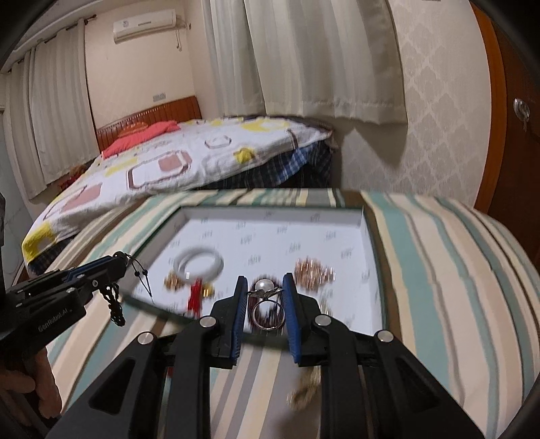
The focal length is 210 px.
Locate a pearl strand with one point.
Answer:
(304, 388)

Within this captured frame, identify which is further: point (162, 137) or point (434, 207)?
point (162, 137)

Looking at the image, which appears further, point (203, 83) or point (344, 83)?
point (203, 83)

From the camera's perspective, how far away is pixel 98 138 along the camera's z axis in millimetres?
1733

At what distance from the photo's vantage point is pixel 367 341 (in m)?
0.068

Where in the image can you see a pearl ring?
(265, 304)

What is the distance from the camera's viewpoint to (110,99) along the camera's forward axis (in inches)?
63.27

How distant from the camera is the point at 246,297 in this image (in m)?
0.105

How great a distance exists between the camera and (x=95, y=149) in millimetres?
1715

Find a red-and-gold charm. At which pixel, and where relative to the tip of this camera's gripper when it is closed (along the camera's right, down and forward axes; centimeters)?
[196, 297], offset (-8.1, 4.2, 10.1)

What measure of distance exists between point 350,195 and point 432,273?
0.847 feet

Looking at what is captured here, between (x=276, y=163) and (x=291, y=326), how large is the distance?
0.825 metres

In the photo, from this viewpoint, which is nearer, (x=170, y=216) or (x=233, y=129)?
(x=170, y=216)

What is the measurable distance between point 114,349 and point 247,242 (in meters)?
0.249

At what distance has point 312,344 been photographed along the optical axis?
0.069 m

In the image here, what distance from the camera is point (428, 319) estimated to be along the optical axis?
0.526ft

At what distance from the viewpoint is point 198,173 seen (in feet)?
2.265

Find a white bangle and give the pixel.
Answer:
[199,265]

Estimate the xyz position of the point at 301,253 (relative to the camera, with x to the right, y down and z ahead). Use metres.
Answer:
(0.052, 0.030, 0.280)

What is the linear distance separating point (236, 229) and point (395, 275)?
0.252 meters

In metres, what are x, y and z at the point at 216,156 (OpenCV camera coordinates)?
(-0.181, -0.289, 0.744)
